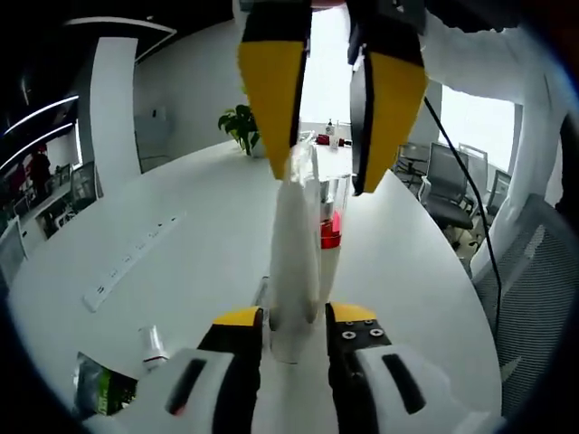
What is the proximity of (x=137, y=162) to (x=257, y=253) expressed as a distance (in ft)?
9.726

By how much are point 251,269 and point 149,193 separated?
0.518 meters

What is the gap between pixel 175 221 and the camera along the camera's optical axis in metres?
0.355

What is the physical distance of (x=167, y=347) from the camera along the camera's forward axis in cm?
13.6

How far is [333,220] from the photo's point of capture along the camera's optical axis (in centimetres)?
12.0

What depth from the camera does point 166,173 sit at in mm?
701

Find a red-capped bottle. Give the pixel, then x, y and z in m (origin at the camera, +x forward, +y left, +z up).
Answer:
(330, 237), at (0.116, -0.023, -0.012)

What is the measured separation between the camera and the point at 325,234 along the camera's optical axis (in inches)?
4.53

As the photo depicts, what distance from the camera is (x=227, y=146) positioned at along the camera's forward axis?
122.5 centimetres

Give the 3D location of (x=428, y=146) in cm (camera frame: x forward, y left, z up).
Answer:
(181.6, -168.3, 88.9)

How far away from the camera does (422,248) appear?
0.290 meters

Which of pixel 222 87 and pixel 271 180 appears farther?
pixel 222 87

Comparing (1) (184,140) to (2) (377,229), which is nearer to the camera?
(2) (377,229)

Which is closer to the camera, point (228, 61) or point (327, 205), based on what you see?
point (327, 205)

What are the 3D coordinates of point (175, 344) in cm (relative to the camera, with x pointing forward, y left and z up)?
(14.3, 12.7, -13.7)

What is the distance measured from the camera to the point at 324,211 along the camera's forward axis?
11.6 centimetres

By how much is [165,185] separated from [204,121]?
2212 mm

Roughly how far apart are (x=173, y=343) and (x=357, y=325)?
19.5cm

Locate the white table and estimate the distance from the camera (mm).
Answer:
(181, 262), 255 mm
